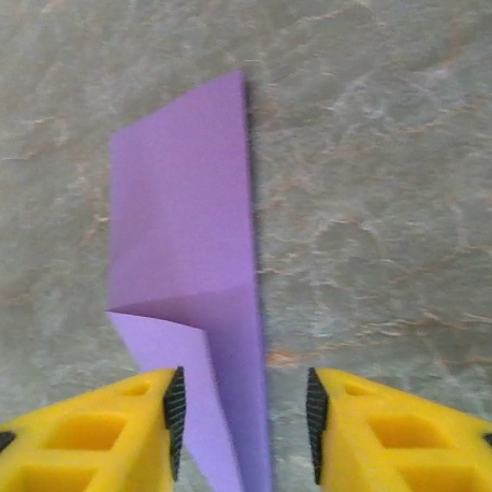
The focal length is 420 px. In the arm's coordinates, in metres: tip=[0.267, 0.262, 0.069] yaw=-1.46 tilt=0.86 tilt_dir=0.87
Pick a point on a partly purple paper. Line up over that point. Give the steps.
Partly purple paper: at (183, 301)
Spot straight below the gripper: (352, 356)
Error right in the picture ≈ -0.078 m
Error up in the picture ≈ 0.017 m
Picture right, in the arm's axes = (cos(yaw), sin(yaw)) = (cos(-1.46), sin(-1.46)) = (0.111, -0.994)
Picture up, in the arm's axes = (-sin(yaw), cos(yaw)) = (0.994, 0.111)
Move = error right × picture right + error up × picture up = -0.078 × (0.111, -0.994) + 0.017 × (0.994, 0.111) = (0.008, 0.079) m
Target = tip + move = (0.267, 0.262) + (0.008, 0.079) = (0.275, 0.341) m
Distance to move = √(0.008² + 0.079²) = 0.079 m
Lined up to begin with (within 0.02 m)? 0.079 ≥ 0.02, so no
